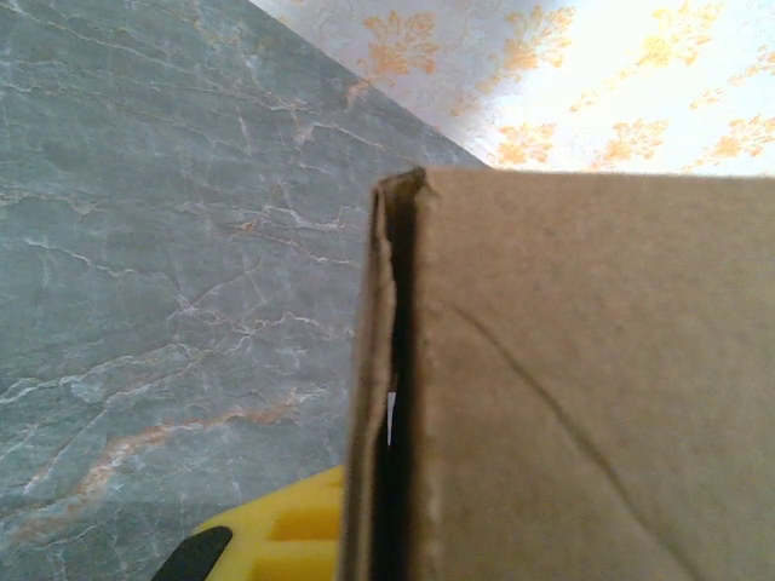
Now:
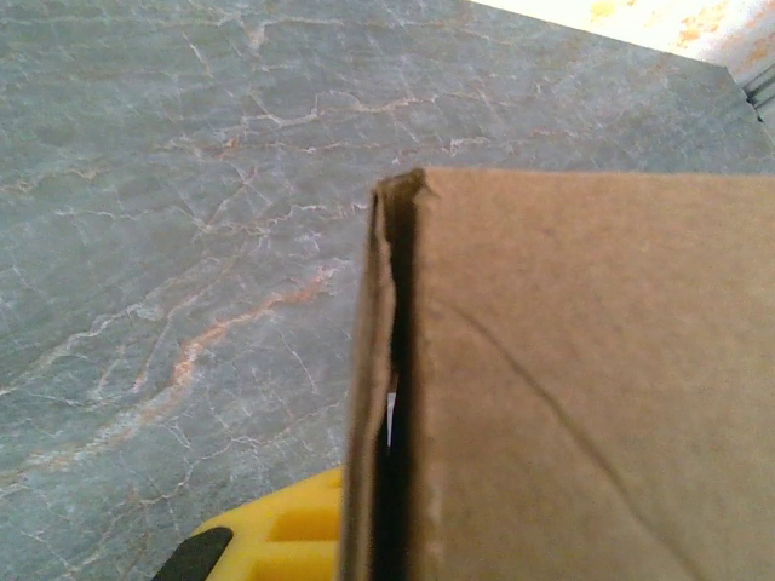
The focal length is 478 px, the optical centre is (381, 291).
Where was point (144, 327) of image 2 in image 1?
[73, 408]
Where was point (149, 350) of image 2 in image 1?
[67, 439]
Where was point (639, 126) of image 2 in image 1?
hidden
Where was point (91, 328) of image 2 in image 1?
[6, 392]
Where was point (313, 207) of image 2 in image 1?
[305, 320]
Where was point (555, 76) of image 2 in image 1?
hidden
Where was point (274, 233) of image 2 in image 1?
[258, 336]
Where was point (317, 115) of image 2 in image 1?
[338, 227]
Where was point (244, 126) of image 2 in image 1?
[264, 214]
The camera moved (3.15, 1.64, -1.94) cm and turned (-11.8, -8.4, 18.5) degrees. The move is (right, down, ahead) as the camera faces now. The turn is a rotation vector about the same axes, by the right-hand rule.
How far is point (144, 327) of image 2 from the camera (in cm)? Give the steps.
Same point in image 1: (73, 408)
Lens distortion: small
Without the rotation = (73, 408) rotated by (11.8, 8.4, -18.5) degrees = (205, 374)
Parallax in x = 205 - 144 = 61 px
Pixels from centre = 205 - 381 = -176 px
Depth = (focal length * move right - pixels from centre * move ahead) / parallax = (478 * 3.15 - (-176) * (-1.94)) / 61 = (1505.7 - 341.44) / 61 = 1164.26 / 61 = 19.1 cm
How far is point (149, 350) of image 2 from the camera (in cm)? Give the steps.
Same point in image 1: (67, 439)
Lens distortion: small
Without the rotation = (67, 439) rotated by (11.8, 8.4, -18.5) degrees = (211, 400)
Parallax in x = 211 - 149 = 62 px
Pixels from centre = 211 - 381 = -170 px
Depth = (focal length * move right - pixels from centre * move ahead) / parallax = (478 * 3.15 - (-170) * (-1.94)) / 62 = (1505.7 - 329.8) / 62 = 1175.9 / 62 = 19.0 cm
